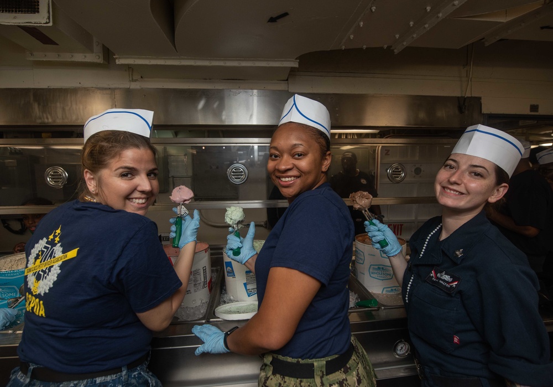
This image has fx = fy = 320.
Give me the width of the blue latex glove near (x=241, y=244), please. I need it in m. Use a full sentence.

The span of the blue latex glove near (x=241, y=244) from edge to edge is 0.105 m.

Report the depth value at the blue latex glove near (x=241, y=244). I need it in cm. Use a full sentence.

The distance from the camera to the blue latex glove near (x=241, y=244) is 101.4 cm.

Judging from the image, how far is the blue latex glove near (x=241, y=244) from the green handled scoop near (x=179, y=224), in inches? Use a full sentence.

The real-world distance between the blue latex glove near (x=241, y=244) and the green handled scoop near (x=179, y=224) is approximately 8.4 in.

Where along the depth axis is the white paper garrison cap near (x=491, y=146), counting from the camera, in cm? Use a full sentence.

From the viewpoint of this photo, the white paper garrison cap near (x=491, y=146) is 90.6 cm away.

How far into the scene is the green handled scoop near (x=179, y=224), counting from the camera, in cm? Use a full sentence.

The green handled scoop near (x=179, y=224) has a depth from the camera of 102.4 cm.

